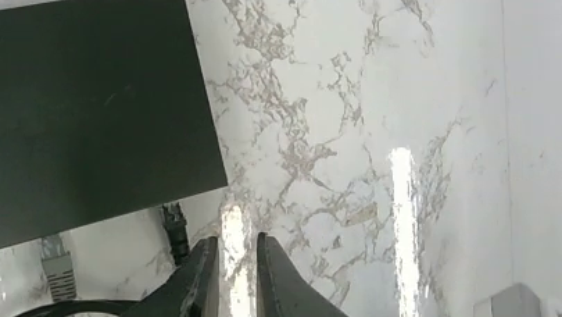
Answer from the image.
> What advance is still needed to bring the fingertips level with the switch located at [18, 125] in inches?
3.5 inches.
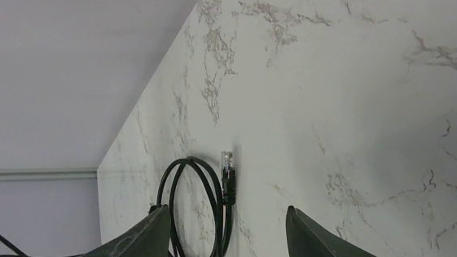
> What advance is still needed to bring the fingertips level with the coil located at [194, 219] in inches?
4.2 inches.
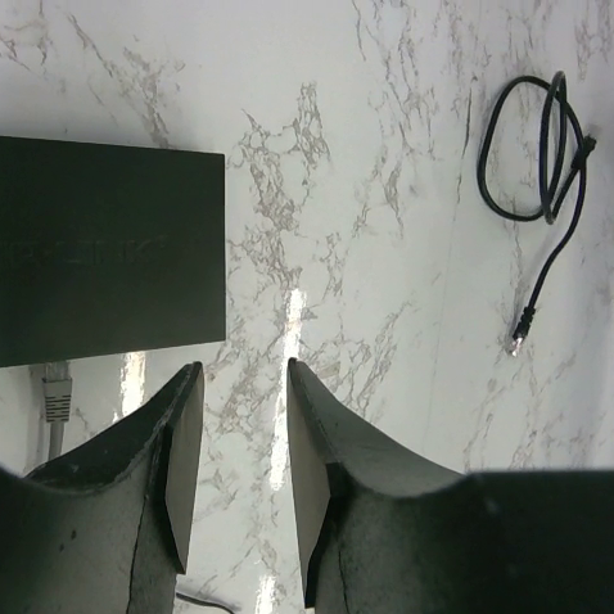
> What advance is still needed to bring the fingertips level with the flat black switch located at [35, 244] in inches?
3.2 inches.
